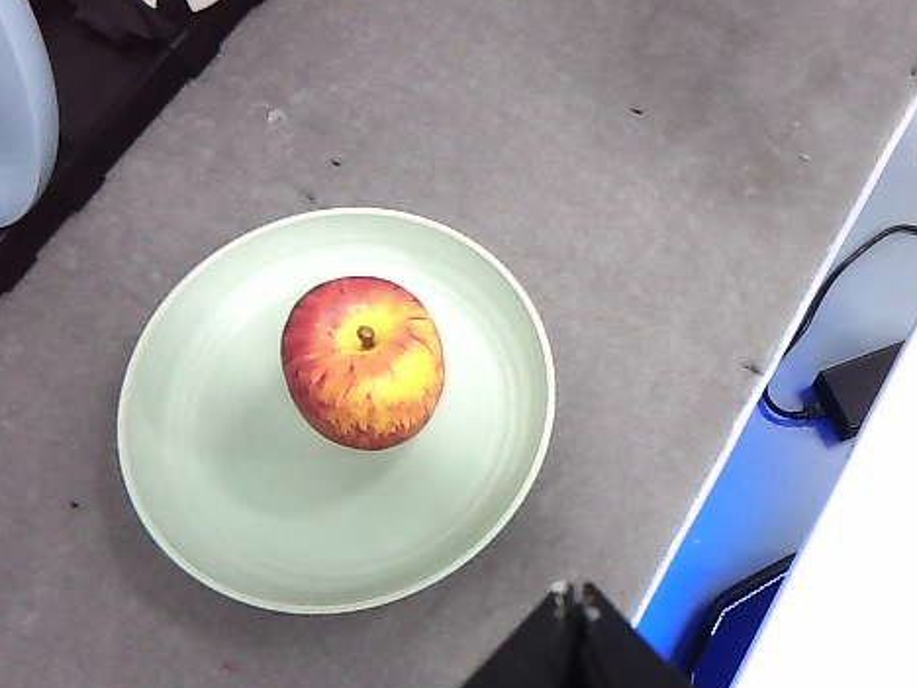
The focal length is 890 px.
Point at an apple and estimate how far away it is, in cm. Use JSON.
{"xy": [361, 349], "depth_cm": 37.0}
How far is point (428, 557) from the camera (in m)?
0.397
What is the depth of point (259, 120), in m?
0.495
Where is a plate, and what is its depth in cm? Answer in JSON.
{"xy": [289, 520], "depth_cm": 41.4}
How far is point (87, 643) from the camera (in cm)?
40.3
